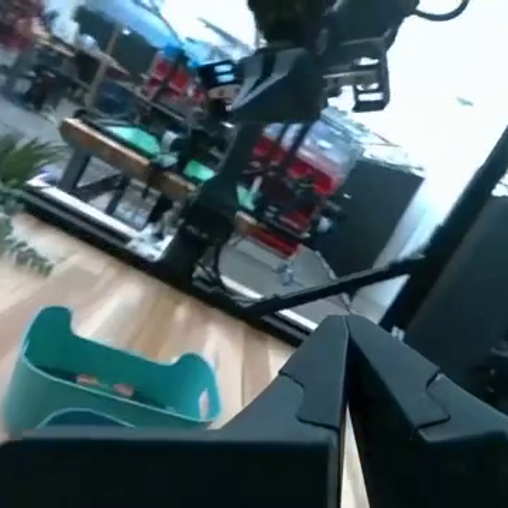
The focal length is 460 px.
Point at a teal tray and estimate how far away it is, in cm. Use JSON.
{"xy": [174, 383], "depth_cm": 42.1}
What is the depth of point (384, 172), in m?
3.653
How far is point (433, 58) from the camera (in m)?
3.605
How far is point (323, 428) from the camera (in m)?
0.058
